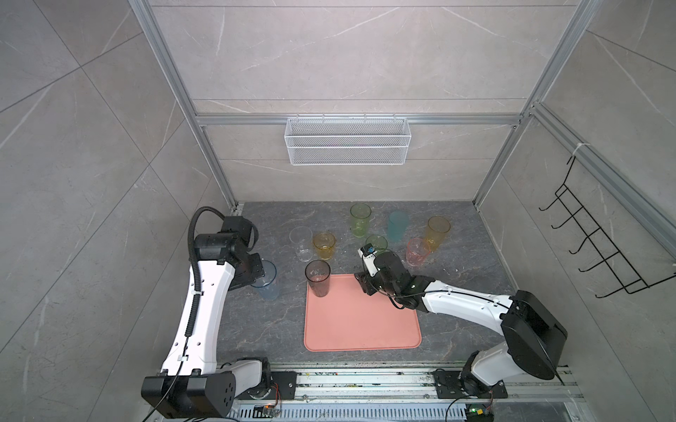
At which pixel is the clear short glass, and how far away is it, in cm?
(301, 236), 110.7 cm
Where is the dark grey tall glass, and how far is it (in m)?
(315, 269), 0.841 m
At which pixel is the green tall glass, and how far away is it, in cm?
(360, 216), 100.0 cm
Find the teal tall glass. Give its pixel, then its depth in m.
(400, 219), 1.021 m
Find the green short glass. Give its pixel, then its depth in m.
(379, 243), 1.008 m
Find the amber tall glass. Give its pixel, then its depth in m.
(436, 230), 0.952 m
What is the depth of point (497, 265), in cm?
101.9
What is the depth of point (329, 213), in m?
1.195
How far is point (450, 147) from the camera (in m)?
1.053
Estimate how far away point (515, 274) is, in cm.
104.7
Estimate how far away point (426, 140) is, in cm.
103.3
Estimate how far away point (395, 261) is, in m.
0.648
